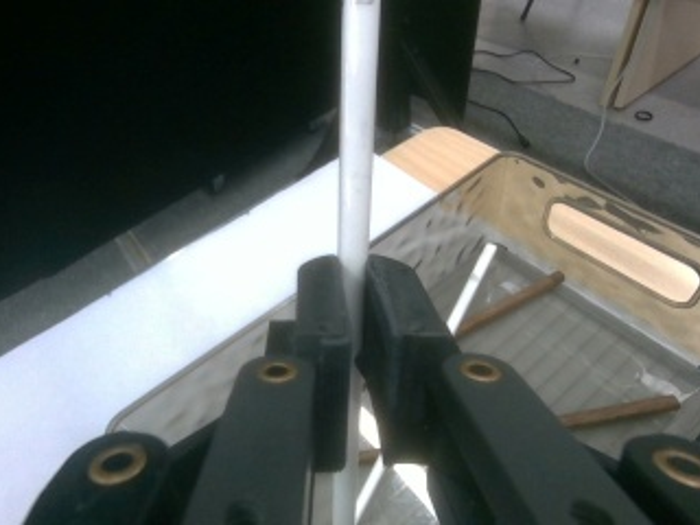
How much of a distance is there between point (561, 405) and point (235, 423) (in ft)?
0.799

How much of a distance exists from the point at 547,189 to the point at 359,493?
196 mm

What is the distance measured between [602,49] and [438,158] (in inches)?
71.62

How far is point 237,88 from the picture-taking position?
4.091 ft

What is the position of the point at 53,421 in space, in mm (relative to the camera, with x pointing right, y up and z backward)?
(-183, -98, -278)

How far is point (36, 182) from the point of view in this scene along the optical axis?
1024 mm

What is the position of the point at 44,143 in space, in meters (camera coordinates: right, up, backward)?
(-0.669, 0.262, -0.986)

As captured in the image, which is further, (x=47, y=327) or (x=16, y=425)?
(x=47, y=327)

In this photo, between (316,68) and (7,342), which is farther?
(316,68)

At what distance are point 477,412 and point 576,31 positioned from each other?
2.328 meters

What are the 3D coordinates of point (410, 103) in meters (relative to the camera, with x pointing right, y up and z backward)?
(0.194, 0.521, -1.582)

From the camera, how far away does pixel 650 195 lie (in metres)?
1.328

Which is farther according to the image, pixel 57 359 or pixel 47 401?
pixel 57 359

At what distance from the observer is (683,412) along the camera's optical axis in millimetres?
251

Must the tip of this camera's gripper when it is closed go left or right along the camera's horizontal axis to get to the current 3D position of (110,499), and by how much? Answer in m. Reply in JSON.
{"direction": "left", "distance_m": 0.025}

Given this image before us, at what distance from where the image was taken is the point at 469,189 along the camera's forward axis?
0.927ft

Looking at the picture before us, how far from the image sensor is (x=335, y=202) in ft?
1.280

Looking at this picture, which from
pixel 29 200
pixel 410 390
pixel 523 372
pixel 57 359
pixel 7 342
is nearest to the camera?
pixel 410 390

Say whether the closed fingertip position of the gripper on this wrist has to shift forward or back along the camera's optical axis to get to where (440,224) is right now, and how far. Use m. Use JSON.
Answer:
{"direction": "forward", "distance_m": 0.172}

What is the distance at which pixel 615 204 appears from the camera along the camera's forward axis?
253 millimetres

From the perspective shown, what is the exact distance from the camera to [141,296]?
340 millimetres

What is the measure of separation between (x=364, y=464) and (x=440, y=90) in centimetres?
136.6

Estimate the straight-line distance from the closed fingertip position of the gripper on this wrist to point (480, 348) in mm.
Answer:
195

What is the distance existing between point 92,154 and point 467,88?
3.800 ft

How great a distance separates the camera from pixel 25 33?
854 millimetres

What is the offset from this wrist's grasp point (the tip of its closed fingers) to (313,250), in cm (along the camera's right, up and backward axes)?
(-2.7, 1.6, -24.4)

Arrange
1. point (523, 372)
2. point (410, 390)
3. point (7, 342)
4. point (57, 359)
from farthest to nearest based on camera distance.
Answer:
1. point (7, 342)
2. point (57, 359)
3. point (523, 372)
4. point (410, 390)
